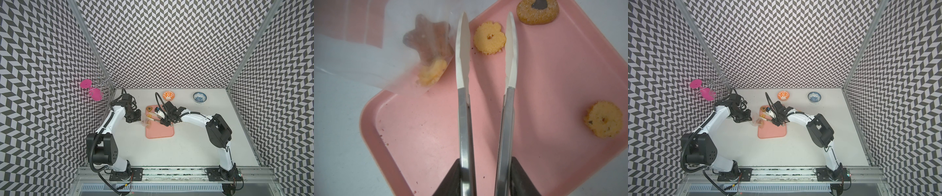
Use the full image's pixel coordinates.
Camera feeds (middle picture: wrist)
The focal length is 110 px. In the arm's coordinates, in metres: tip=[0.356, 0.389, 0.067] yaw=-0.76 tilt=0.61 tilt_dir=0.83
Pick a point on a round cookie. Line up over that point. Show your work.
Round cookie: pixel (604, 123)
Going straight down, the gripper lands at: (481, 150)
Offset right in the image ≈ 0.147 m
Offset up in the image ≈ 0.033 m
Image right, in the arm's axes = (cos(yaw), sin(yaw)) = (cos(-0.76), sin(-0.76)) = (0.725, -0.689)
Image up, in the arm's axes = (-sin(yaw), cos(yaw)) = (0.689, 0.725)
Move = offset right · image right + offset up · image up = 0.147 · (0.725, -0.689) + 0.033 · (0.689, 0.725) = (0.129, -0.077) m
New position = tip + move = (0.356, 0.389) + (0.129, -0.077) = (0.485, 0.312) m
Length of the move = √(0.129² + (-0.077)²) = 0.150 m
Lined up to begin with (within 0.02 m)? 0.150 ≥ 0.02, so no
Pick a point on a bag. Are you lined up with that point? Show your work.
Bag: pixel (365, 55)
Going straight down, the gripper lands at: (481, 150)
Offset right in the image ≈ -0.172 m
Offset up in the image ≈ 0.120 m
Image right, in the arm's axes = (cos(yaw), sin(yaw)) = (cos(-0.76), sin(-0.76)) = (0.725, -0.689)
Image up, in the arm's axes = (-sin(yaw), cos(yaw)) = (0.689, 0.725)
Move = offset right · image right + offset up · image up = -0.172 · (0.725, -0.689) + 0.120 · (0.689, 0.725) = (-0.042, 0.206) m
New position = tip + move = (0.356, 0.389) + (-0.042, 0.206) = (0.314, 0.595) m
Length of the move = √((-0.042)² + 0.206²) = 0.210 m
Lined up (within 0.02 m)? 0.210 ≥ 0.02, so no
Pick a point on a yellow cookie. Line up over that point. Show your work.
Yellow cookie: pixel (433, 71)
Going straight down, the gripper lands at: (481, 150)
Offset right in the image ≈ -0.064 m
Offset up in the image ≈ 0.092 m
Image right, in the arm's axes = (cos(yaw), sin(yaw)) = (cos(-0.76), sin(-0.76)) = (0.725, -0.689)
Image up, in the arm's axes = (-sin(yaw), cos(yaw)) = (0.689, 0.725)
Move = offset right · image right + offset up · image up = -0.064 · (0.725, -0.689) + 0.092 · (0.689, 0.725) = (0.017, 0.111) m
New position = tip + move = (0.356, 0.389) + (0.017, 0.111) = (0.373, 0.500) m
Length of the move = √(0.017² + 0.111²) = 0.112 m
Lined up to begin with (within 0.02 m)? 0.112 ≥ 0.02, so no
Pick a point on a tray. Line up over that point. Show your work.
Tray: pixel (433, 135)
Going straight down, the gripper lands at: (481, 150)
Offset right in the image ≈ -0.066 m
Offset up in the image ≈ 0.014 m
Image right, in the arm's axes = (cos(yaw), sin(yaw)) = (cos(-0.76), sin(-0.76)) = (0.725, -0.689)
Image up, in the arm's axes = (-sin(yaw), cos(yaw)) = (0.689, 0.725)
Move = offset right · image right + offset up · image up = -0.066 · (0.725, -0.689) + 0.014 · (0.689, 0.725) = (-0.038, 0.056) m
New position = tip + move = (0.356, 0.389) + (-0.038, 0.056) = (0.318, 0.445) m
Length of the move = √((-0.038)² + 0.056²) = 0.068 m
Lined up to begin with (within 0.02 m)? 0.068 ≥ 0.02, so no
